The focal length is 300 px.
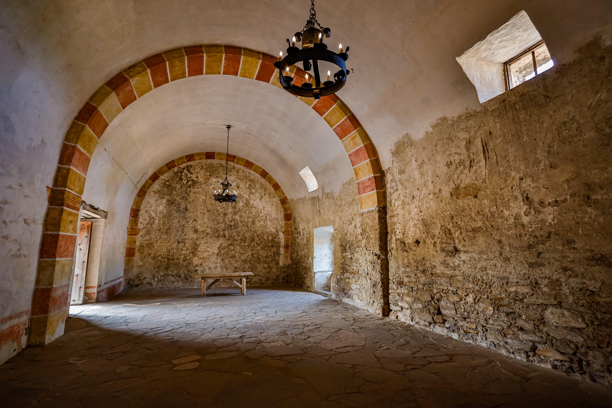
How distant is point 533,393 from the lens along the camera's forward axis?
238 centimetres

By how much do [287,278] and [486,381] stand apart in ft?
25.9

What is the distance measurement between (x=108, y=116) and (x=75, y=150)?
2.47ft

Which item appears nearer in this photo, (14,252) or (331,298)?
(14,252)

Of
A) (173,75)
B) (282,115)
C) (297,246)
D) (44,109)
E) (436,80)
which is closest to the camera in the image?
(44,109)

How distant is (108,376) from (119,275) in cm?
632

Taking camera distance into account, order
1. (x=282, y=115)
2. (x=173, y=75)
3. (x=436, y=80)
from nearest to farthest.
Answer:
(x=436, y=80), (x=173, y=75), (x=282, y=115)

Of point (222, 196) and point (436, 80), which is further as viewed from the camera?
point (222, 196)

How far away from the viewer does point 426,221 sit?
14.3 feet

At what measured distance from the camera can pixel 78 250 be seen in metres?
6.27

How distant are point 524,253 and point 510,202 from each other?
54 centimetres

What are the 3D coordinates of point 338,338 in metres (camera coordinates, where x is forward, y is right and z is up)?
(3.79, 0.41, -1.69)

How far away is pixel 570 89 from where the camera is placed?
2.73 metres

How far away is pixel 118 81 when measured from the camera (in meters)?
4.20

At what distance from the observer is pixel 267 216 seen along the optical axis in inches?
405

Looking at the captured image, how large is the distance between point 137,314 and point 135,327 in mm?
982

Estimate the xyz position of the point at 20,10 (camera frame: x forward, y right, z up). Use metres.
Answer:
(2.42, -2.28, 1.55)

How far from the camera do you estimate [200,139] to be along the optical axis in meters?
8.64

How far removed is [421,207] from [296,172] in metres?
4.58

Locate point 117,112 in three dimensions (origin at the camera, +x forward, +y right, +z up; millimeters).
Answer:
(4398, -2746, 1339)

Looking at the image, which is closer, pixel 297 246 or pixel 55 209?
pixel 55 209

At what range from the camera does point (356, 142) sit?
5.44 meters

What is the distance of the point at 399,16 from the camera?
3451 millimetres
